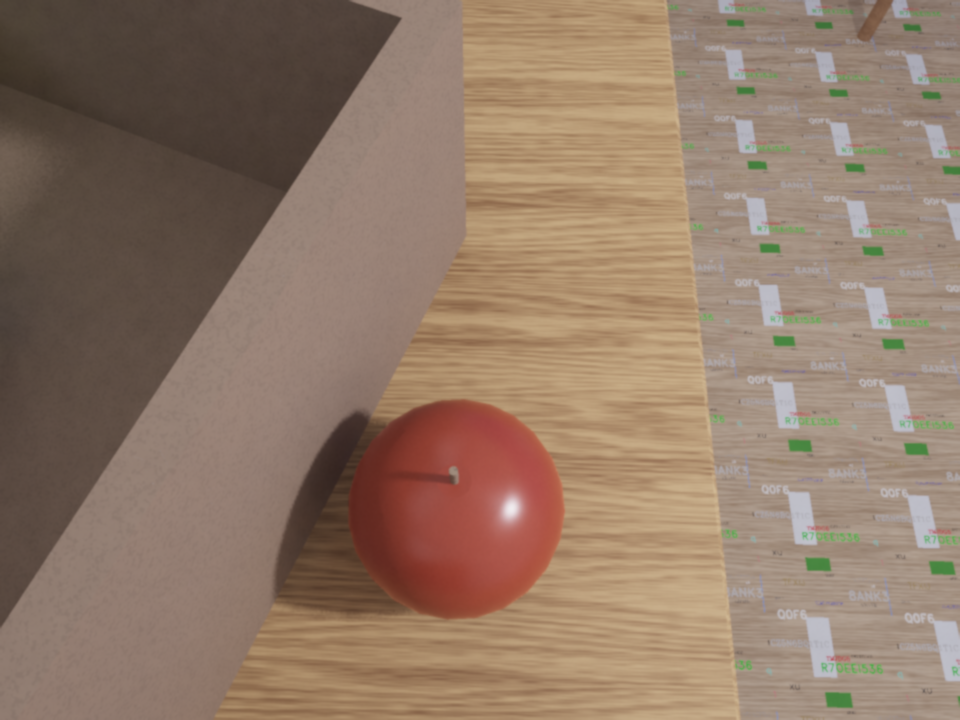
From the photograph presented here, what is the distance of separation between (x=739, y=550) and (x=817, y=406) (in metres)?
0.279

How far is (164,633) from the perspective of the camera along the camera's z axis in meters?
0.186

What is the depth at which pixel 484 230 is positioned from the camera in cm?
32.6

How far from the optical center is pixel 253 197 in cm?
32.9

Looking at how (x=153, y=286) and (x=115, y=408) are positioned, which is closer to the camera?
(x=115, y=408)

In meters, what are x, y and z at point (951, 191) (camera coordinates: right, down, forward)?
(0.874, -0.312, 1.393)

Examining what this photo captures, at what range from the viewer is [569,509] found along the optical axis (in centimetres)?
27.7

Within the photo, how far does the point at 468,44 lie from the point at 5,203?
22.3 centimetres

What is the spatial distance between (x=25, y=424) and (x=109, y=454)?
0.036 m

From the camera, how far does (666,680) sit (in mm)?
253

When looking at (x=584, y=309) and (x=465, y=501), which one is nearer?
(x=465, y=501)

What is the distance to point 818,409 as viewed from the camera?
1.215m

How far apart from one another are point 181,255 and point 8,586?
14.0 centimetres

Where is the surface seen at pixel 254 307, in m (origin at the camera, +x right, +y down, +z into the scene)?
(-0.052, -0.012, 0.174)

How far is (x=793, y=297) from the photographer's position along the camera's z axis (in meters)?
1.299

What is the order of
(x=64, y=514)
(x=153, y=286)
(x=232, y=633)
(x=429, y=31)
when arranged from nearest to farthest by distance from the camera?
1. (x=429, y=31)
2. (x=232, y=633)
3. (x=64, y=514)
4. (x=153, y=286)

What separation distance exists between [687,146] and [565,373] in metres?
1.258

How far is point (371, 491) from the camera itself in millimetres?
222

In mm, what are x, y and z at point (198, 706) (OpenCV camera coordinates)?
(-86, 106, 229)

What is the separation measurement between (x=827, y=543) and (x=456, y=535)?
108.1 cm

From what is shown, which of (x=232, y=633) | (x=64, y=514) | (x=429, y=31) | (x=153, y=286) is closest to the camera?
(x=429, y=31)

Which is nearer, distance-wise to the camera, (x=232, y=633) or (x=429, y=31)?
(x=429, y=31)

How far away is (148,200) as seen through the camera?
328 millimetres
